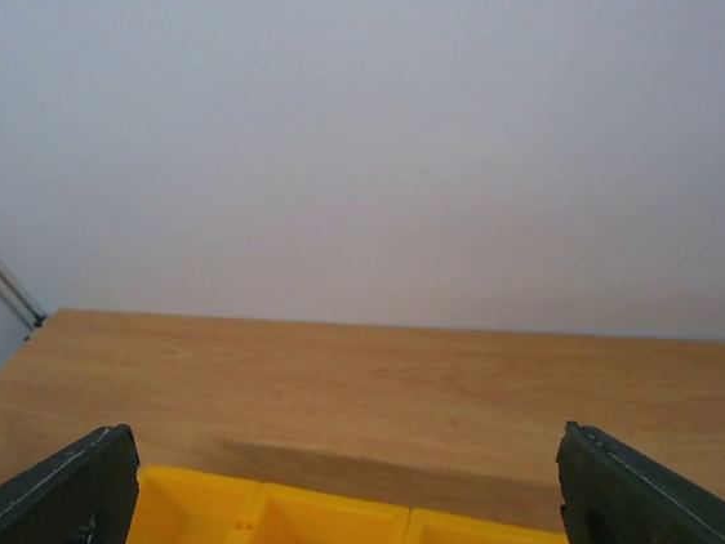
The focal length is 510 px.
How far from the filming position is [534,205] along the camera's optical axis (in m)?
0.45

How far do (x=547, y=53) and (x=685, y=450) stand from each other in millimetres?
326

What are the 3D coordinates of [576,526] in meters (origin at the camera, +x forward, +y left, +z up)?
(0.088, -0.037, -0.044)

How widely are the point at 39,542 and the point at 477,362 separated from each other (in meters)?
0.49

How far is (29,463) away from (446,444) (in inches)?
19.13

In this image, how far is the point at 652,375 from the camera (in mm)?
467

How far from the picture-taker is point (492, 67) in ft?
1.25

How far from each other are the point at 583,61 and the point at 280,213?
0.31 m

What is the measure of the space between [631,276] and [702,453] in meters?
0.15

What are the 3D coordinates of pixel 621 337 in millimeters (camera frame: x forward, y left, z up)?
(508, -255, -64)

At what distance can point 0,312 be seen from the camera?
0.81 meters

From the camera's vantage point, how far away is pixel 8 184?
0.65 metres

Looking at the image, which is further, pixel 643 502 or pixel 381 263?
pixel 381 263

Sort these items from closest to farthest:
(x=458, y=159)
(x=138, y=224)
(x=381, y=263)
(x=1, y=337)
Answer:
(x=458, y=159)
(x=381, y=263)
(x=138, y=224)
(x=1, y=337)

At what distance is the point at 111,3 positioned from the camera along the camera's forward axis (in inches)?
17.22

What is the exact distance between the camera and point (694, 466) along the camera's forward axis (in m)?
0.40

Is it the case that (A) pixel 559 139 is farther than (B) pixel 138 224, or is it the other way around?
(B) pixel 138 224

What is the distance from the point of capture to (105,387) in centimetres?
64.4

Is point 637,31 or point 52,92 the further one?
point 52,92

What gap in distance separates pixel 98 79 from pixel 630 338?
1.925 feet

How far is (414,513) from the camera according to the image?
1.122ft

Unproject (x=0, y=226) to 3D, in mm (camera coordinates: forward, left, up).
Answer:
(725, 536, 68)

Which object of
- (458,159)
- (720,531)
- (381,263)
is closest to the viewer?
(720,531)
